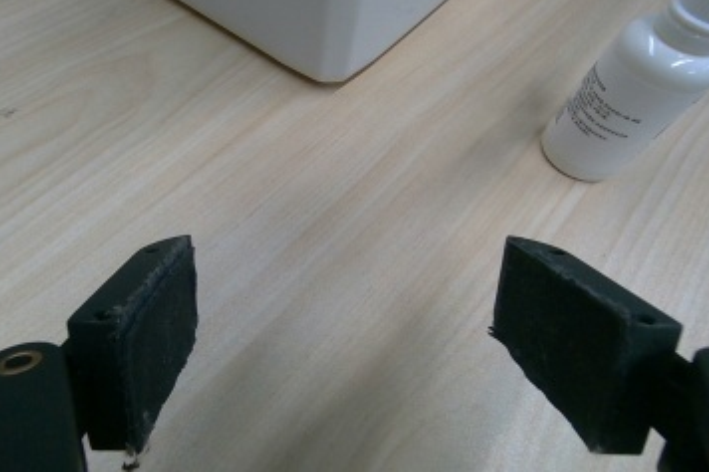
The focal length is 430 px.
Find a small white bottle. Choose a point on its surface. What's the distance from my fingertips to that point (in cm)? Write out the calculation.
Where the fingertips would meet: at (345, 262), depth ≈ 11.4 cm
Small white bottle: at (634, 104), depth ≈ 13.4 cm
Forward = object depth - fingertip depth = 13.4 - 11.4 = 2.0 cm
Right of the fingertips ≈ 9.2 cm
Down from the fingertips ≈ -4.8 cm
Distance = √(forward² + right² + down²) = √(2.0² + 9.2² + (-4.8)²) = 10.6 cm
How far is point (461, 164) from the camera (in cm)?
16.8
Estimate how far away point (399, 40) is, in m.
0.198
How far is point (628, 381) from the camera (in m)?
0.064
